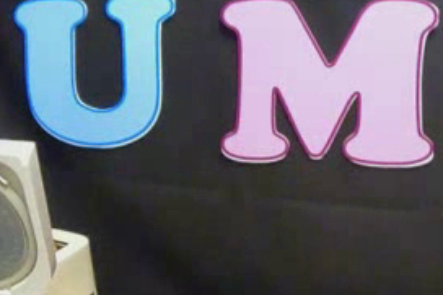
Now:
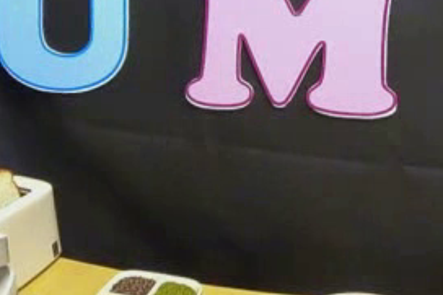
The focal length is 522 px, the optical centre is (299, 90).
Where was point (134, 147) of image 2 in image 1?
[171, 201]
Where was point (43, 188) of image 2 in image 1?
[79, 241]
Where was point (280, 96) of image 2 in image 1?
[317, 148]
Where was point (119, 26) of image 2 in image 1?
[153, 81]
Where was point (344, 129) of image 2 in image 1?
[381, 178]
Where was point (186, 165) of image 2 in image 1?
[224, 217]
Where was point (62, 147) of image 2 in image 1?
[99, 202]
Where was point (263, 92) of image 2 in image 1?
[299, 144]
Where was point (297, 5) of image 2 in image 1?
[330, 56]
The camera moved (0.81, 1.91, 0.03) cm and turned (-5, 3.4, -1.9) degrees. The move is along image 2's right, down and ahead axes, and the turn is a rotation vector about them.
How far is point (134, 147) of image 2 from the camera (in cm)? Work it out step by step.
Match in image 1: (171, 201)
Lens distortion: too large to triangulate
Estimated depth ≈ 90.8 cm
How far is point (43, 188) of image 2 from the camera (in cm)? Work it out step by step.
Match in image 1: (79, 241)
Lens distortion: too large to triangulate
Estimated depth ≈ 82.4 cm
